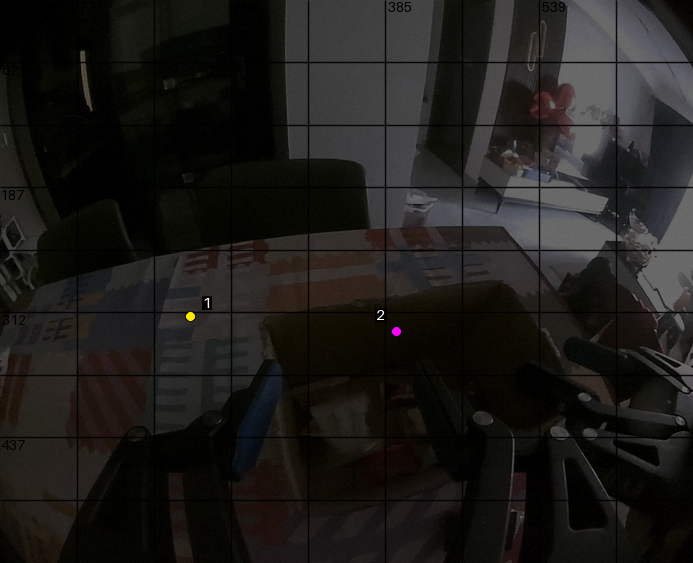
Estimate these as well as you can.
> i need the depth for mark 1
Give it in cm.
38.1 cm, roughly.
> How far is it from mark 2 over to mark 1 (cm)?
31.7 cm
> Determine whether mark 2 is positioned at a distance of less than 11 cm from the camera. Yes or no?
No.
